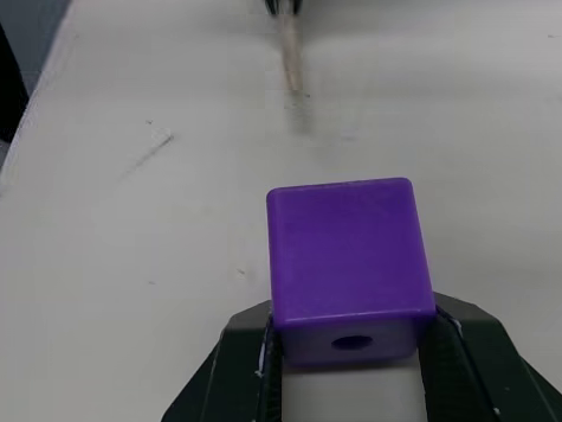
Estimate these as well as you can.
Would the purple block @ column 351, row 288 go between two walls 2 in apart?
Yes.

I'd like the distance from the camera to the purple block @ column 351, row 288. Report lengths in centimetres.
About 8.0 cm.

